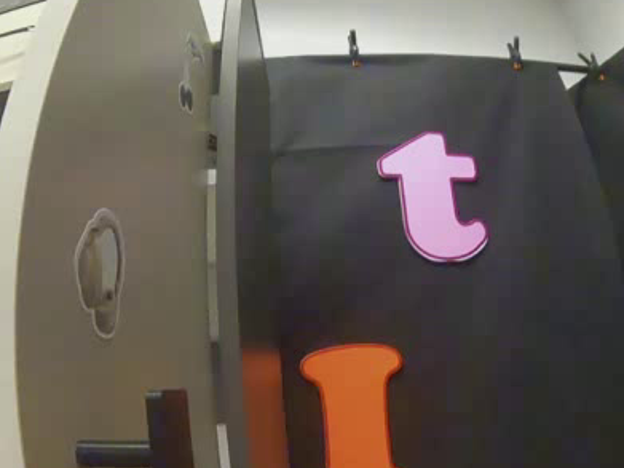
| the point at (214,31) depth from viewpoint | 48 cm. |
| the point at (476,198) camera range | 94 cm. |
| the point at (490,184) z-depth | 95 cm. |
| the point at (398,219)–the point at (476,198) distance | 17 cm. |
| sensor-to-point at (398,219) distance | 92 cm. |
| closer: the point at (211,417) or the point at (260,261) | The point at (211,417). |
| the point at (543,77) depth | 109 cm. |
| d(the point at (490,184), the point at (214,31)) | 66 cm. |
